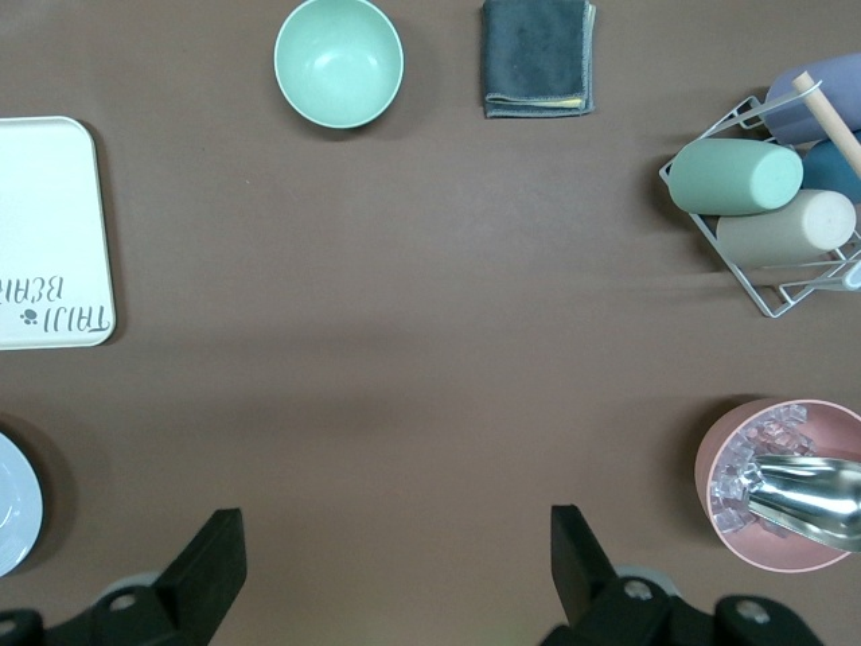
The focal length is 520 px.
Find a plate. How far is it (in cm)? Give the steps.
Location: (55, 269)
Edges: (57, 117), (57, 346)
Apparent size = 346 - 117 = 229 px
True size ≈ 26.7 cm
Distance from the camera = focal length * true size / apparent size = 520 * 26.7 / 229 = 60.6 cm
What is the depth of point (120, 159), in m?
0.60
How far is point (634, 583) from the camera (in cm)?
10.7
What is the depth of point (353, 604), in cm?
67.3
